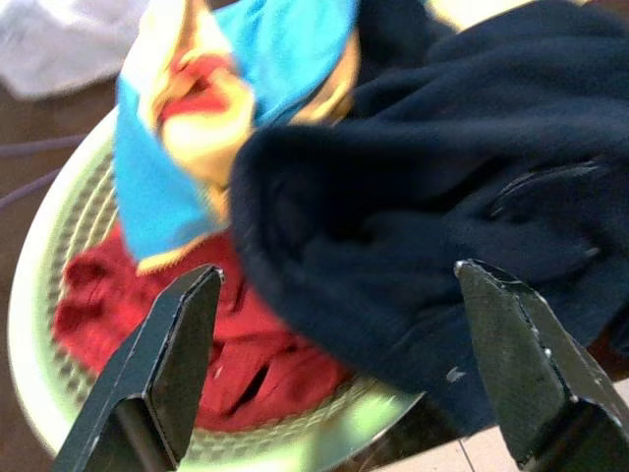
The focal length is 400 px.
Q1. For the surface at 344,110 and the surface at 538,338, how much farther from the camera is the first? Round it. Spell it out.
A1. fifteen centimetres

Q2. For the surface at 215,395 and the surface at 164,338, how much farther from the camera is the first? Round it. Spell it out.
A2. fourteen centimetres

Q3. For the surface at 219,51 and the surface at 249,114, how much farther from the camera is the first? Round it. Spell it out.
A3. four centimetres

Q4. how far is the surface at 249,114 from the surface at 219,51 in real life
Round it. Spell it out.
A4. seven centimetres

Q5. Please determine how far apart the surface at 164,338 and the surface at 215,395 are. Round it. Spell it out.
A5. sixteen centimetres

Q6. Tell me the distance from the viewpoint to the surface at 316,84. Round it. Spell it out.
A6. twenty-one centimetres

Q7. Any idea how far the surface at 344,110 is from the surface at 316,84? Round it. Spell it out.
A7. two centimetres

